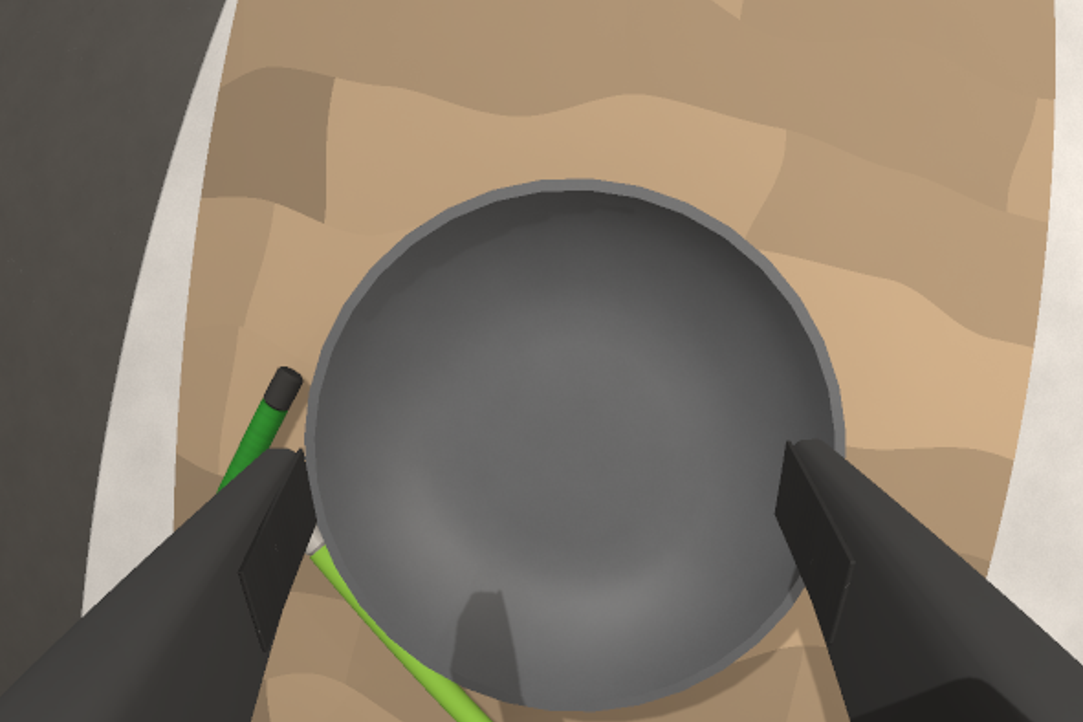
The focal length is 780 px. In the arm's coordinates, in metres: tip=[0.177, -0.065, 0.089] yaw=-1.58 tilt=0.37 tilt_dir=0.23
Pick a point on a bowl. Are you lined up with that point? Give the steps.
Bowl: at (567, 442)
Where the gripper would land: (570, 420)
Gap right in the picture ≈ -0.001 m
Gap up in the picture ≈ -0.006 m
Picture right, in the arm's axes = (cos(yaw), sin(yaw)) = (cos(-1.58), sin(-1.58)) = (-0.009, -1.000)
Picture up, in the arm's axes = (-sin(yaw), cos(yaw)) = (1.000, -0.009)
Move = gap right · picture right + gap up · picture up = -0.001 · (-0.009, -1.000) + (-0.006) · (1.000, -0.009) = (-0.006, 0.001) m
Goal = tip + move = (0.177, -0.065) + (-0.006, 0.001) = (0.171, -0.064) m
Distance to move = √((-0.006)² + 0.001²) = 0.006 m
Lined up (within 0.02 m)? 0.006 < 0.02, so yes
